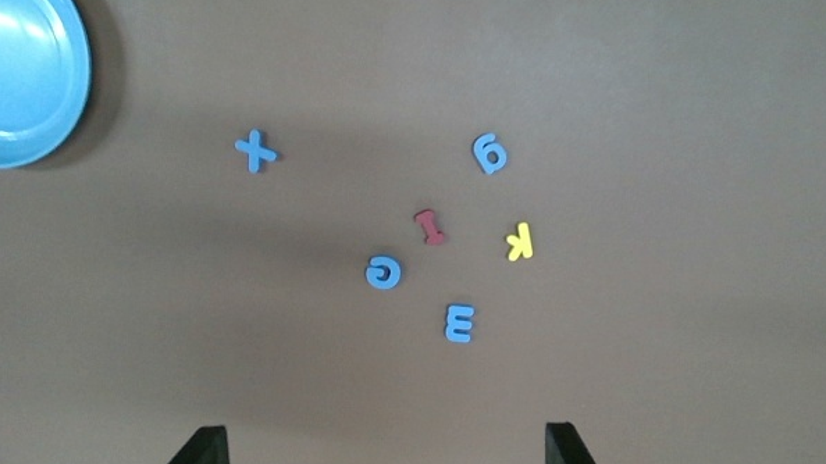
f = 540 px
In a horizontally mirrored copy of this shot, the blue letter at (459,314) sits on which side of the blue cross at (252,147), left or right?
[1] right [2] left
[2]
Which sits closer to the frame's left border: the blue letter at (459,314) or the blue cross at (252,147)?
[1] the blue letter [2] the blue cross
[2]
